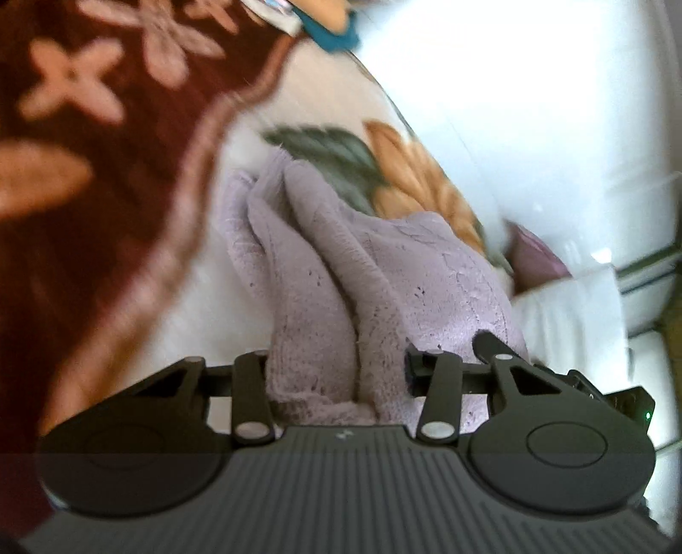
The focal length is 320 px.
(1) What is the depth value of the spot at pixel (139, 225)? A rough figure will do. Tell me briefly.
Solution: Maybe 157 mm.
(2) Which is at less depth: the spot at pixel (596, 197) or the spot at pixel (173, 75)? Tell me briefly.
Solution: Closer: the spot at pixel (173, 75)
(3) Depth reading at the spot at pixel (455, 422)? A rough figure will do. Tell me briefly.
Solution: It's about 63 mm away.
(4) Tell me the distance from the viewpoint to the spot at pixel (93, 361). A rough figure will do. Tell me briefly.
Solution: I'd say 109 mm.
(5) Report the depth value at the spot at pixel (511, 119). A rough figure will do. Tell me briefly.
Solution: The spot at pixel (511, 119) sits about 708 mm away.
(6) Estimate depth: the spot at pixel (570, 82). A rough figure will do. Tell me briefly.
Solution: Around 569 mm.
